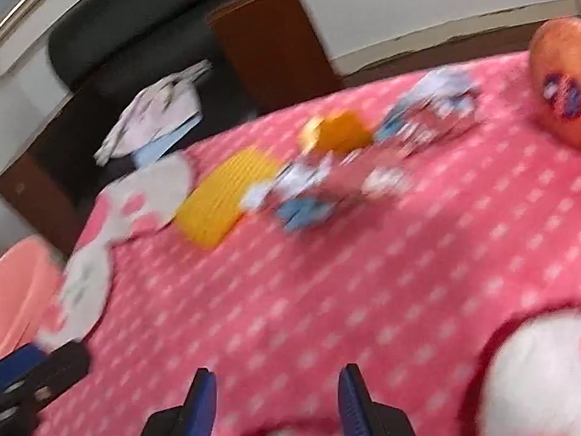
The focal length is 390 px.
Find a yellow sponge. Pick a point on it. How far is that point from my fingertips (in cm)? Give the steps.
Where the fingertips would meet: pixel (279, 384), depth ≈ 12.9 cm
Yellow sponge: pixel (209, 211), depth ≈ 27.1 cm
Ahead = object depth − fingertip depth = 27.1 − 12.9 = 14.2 cm
Right of the fingertips ≈ -4.8 cm
Down from the fingertips ≈ -8.2 cm
Distance = √(ahead² + right² + down²) = √(14.2² + (-4.8)² + (-8.2)²) = 17.1 cm
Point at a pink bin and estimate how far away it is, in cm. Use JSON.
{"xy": [7, 303], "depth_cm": 43.7}
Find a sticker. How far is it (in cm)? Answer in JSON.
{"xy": [561, 91], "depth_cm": 14.4}
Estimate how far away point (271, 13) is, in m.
0.599
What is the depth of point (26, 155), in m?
0.790
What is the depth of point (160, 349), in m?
0.233
